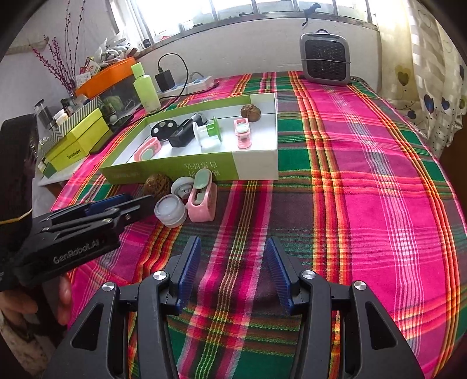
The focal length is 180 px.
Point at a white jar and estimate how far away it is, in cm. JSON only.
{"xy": [171, 209], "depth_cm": 15.1}
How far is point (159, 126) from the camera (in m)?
0.265
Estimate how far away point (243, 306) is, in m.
0.102
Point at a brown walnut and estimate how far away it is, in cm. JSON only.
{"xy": [157, 183], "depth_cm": 16.9}
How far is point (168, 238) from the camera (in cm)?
15.1
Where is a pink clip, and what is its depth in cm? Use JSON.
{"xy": [203, 197], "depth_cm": 14.9}
